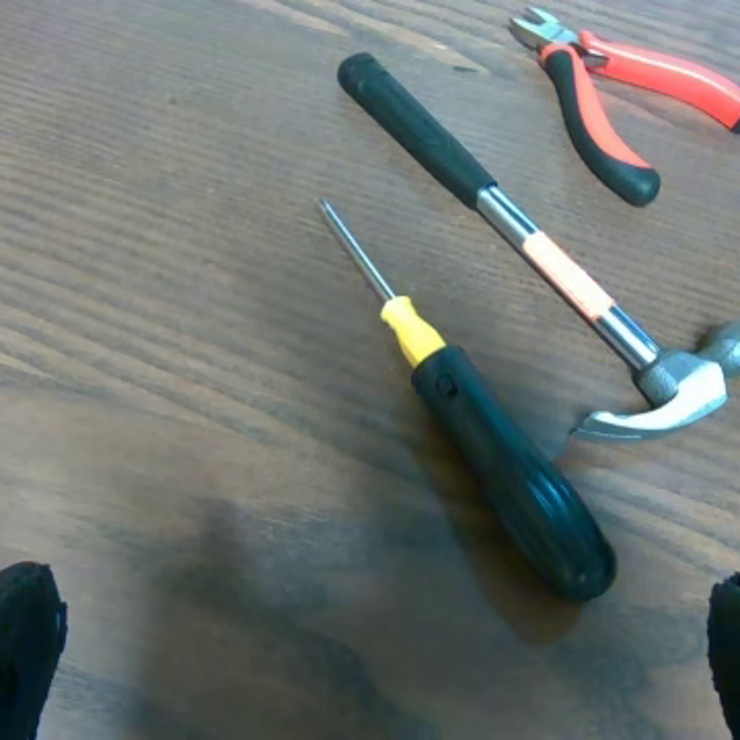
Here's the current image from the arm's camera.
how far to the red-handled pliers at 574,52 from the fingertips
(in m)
~0.250m
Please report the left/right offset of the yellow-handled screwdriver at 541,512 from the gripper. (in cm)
Right: 3.9cm
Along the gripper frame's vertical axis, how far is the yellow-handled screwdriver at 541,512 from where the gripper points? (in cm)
Down: 3.5cm
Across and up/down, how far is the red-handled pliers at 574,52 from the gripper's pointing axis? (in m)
Right: 0.075m / up: 0.070m
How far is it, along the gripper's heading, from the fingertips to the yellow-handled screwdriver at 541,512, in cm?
~6.6cm
